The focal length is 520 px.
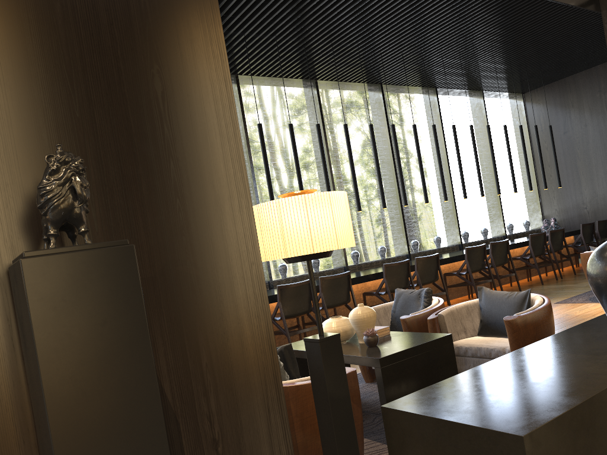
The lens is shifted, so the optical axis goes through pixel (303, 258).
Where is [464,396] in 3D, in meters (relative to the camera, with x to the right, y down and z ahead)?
(0.57, 0.49, 1.87)

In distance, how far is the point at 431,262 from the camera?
7046 mm

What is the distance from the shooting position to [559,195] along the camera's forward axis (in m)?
11.8

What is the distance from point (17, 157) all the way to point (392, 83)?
9.19 m

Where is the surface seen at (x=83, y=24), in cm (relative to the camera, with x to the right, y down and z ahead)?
(-62, -66, 148)

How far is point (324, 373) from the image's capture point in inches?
76.4

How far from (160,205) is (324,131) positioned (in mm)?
7498

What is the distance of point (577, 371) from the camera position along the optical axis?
1.94 metres

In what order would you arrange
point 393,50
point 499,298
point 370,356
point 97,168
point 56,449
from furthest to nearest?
point 393,50 → point 499,298 → point 370,356 → point 97,168 → point 56,449

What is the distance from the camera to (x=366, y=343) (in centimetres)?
302

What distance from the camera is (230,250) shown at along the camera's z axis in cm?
168

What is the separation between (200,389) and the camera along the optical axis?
158cm

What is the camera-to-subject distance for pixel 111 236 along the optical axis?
1473 millimetres

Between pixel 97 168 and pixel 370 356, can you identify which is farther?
pixel 370 356

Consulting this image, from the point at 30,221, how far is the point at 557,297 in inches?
270

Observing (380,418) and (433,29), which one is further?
(433,29)

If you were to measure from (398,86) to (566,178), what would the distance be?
15.1 ft

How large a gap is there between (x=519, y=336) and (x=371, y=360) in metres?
0.94

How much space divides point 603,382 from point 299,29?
6135mm

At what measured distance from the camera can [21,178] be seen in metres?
1.36

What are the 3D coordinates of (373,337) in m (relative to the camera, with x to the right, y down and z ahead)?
(0.40, 0.45, 3.00)

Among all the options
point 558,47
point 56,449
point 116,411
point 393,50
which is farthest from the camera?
point 558,47
